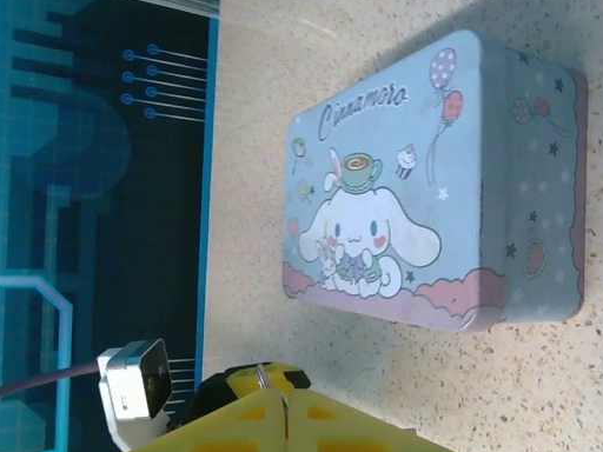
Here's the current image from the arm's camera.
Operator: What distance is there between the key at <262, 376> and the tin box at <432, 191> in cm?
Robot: Somewhere around 20.8 cm.
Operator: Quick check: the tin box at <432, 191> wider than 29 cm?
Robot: No.
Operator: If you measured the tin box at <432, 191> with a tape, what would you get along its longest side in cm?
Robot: 18.2 cm.
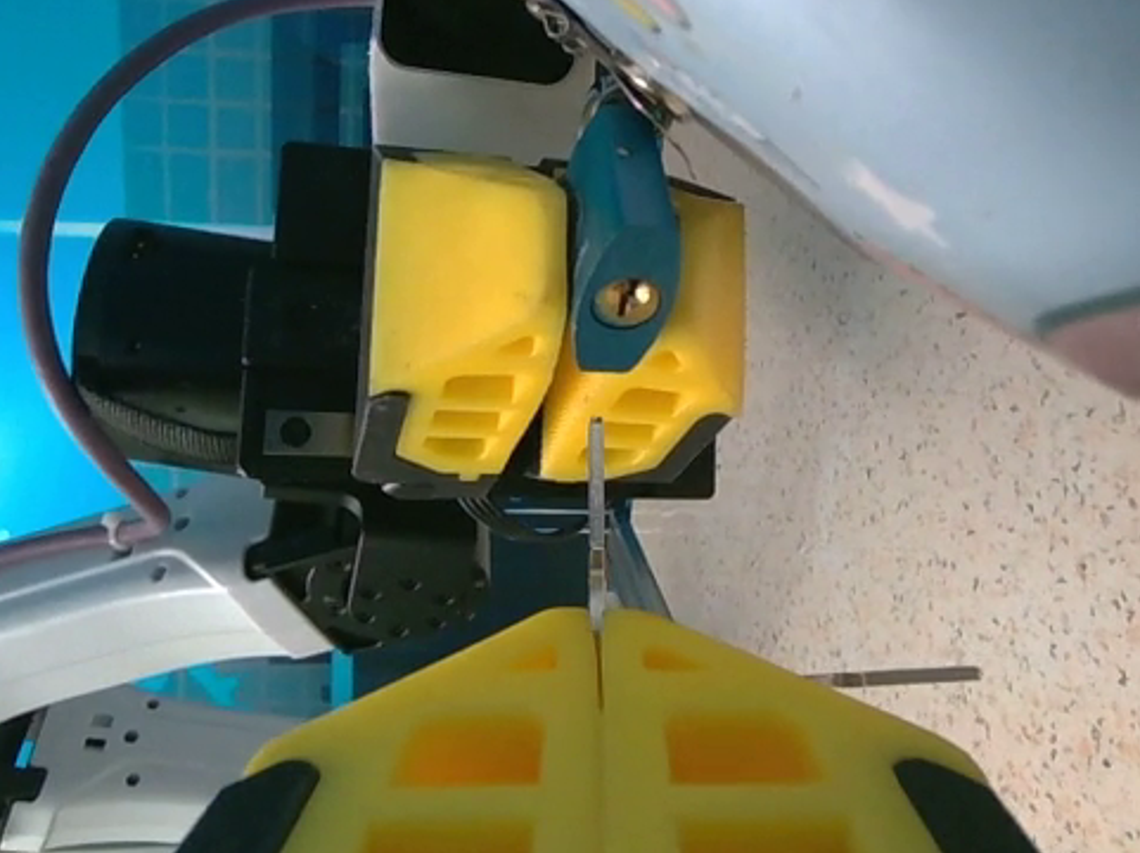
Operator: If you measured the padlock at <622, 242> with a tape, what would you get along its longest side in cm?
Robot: 3.6 cm.
